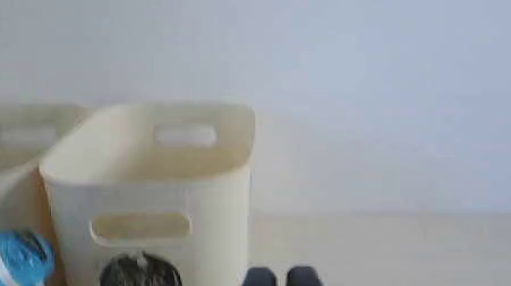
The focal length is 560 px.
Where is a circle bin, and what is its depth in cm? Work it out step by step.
Pixel: (151, 213)
Opposite edges: (52, 218), (248, 218)
Size in pixels = 248 - 52 = 196 px
Real size: about 15.9 cm
Distance = focal length * real size / size in pixels = 560 * 15.9 / 196 = 45.4 cm
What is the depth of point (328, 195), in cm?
70.0
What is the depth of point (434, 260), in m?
0.613
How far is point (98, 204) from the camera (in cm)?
43.6
